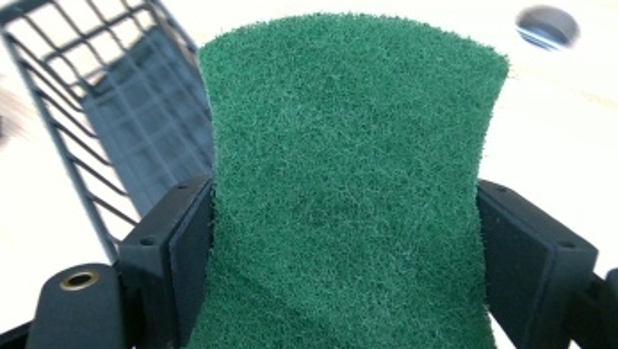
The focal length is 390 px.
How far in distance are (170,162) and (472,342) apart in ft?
0.82

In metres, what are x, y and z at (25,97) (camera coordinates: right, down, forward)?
(-0.256, -0.070, 0.347)

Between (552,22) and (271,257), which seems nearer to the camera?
(271,257)

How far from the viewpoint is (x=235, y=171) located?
0.282ft

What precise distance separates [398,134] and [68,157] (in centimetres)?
18.1

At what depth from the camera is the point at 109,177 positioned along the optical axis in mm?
300

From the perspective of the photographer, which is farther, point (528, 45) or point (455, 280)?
point (528, 45)

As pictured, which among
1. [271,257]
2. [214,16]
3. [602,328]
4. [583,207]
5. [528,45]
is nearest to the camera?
[602,328]

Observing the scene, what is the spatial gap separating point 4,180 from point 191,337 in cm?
31.8

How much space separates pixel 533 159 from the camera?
0.28 m

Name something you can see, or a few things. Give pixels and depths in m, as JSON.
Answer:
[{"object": "basket", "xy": [120, 116], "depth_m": 0.305}]

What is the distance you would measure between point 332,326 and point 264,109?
4.8 cm

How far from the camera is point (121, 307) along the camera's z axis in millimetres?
59

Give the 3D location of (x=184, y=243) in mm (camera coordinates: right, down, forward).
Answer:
(-24, 13, 74)

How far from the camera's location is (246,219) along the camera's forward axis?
0.08m

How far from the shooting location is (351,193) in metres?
0.08

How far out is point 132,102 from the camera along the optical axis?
30.7cm

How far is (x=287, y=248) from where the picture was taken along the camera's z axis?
0.08 metres
